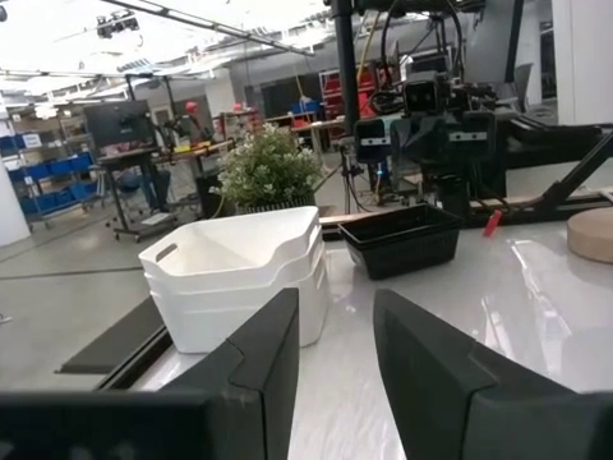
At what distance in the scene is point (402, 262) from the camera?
480 millimetres

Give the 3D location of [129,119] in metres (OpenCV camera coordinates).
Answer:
(-1.696, -1.059, 3.931)

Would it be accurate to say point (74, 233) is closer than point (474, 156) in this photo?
No

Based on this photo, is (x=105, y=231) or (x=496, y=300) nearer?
(x=496, y=300)

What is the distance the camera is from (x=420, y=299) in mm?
414

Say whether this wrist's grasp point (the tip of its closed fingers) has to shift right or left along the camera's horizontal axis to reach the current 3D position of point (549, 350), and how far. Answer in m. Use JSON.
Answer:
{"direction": "right", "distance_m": 0.179}

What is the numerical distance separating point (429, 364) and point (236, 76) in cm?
474.9

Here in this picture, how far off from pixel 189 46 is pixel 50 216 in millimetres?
2393

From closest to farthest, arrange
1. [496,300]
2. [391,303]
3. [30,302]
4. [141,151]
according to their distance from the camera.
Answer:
1. [391,303]
2. [496,300]
3. [30,302]
4. [141,151]

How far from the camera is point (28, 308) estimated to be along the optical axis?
103.42 inches

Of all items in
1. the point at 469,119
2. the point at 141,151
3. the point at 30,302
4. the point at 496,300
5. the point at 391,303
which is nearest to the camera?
the point at 391,303

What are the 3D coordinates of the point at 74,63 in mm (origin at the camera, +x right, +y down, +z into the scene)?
(-2457, -1766, 4323)

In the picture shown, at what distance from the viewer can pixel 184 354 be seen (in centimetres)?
41.7

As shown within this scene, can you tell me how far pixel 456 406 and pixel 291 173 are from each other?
60.4cm

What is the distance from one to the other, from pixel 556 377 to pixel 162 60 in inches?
193.23

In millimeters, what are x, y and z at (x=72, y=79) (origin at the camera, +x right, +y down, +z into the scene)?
(-2532, -1621, 4406)

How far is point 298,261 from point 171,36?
184.78 inches

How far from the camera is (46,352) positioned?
207.6 centimetres

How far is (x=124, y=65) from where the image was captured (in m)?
4.439

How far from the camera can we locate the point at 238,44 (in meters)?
4.456

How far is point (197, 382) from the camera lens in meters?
0.059

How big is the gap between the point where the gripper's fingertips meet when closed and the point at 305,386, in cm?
25.1

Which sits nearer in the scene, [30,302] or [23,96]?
[30,302]

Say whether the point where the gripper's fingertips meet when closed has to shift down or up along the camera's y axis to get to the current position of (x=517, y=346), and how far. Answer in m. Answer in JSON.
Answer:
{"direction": "down", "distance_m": 0.073}

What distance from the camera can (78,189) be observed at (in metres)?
4.567

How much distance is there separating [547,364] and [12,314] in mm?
3084

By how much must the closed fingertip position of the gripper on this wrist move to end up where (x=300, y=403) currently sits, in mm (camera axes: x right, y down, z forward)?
(-13, 114, 209)
